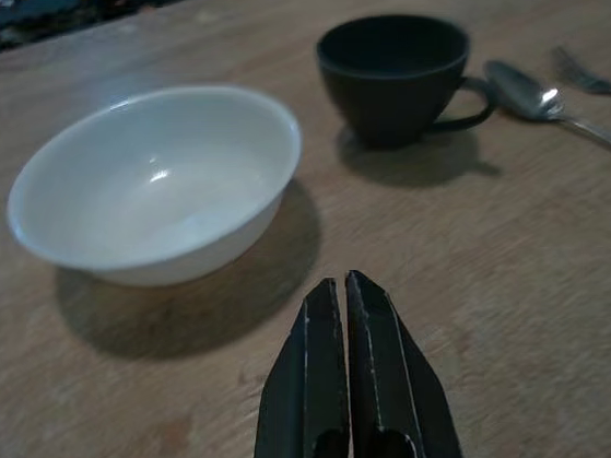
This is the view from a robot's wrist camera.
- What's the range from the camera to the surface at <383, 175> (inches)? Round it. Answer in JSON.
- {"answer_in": 11}
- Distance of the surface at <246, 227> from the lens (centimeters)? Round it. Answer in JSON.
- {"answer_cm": 20}
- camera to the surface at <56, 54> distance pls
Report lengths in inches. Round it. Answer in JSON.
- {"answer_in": 20}
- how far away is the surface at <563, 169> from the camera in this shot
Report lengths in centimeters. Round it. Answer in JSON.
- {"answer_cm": 27}
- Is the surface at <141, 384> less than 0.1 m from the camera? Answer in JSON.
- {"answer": false}
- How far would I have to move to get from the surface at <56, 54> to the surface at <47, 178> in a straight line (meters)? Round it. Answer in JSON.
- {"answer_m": 0.35}
